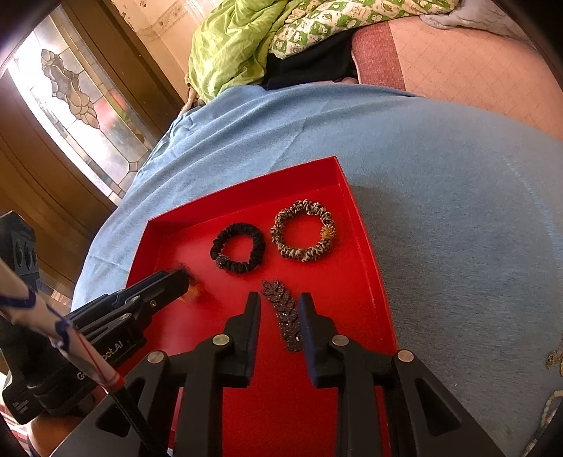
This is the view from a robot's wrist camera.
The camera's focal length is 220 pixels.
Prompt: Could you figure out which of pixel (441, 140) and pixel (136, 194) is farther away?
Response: Pixel (136, 194)

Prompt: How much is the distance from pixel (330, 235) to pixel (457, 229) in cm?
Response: 11.5 cm

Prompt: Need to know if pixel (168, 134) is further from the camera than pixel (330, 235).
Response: Yes

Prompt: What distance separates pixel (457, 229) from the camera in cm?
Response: 13.5 cm

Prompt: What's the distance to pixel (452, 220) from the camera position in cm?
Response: 14.1 cm

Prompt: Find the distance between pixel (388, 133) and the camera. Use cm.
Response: 23.3 cm

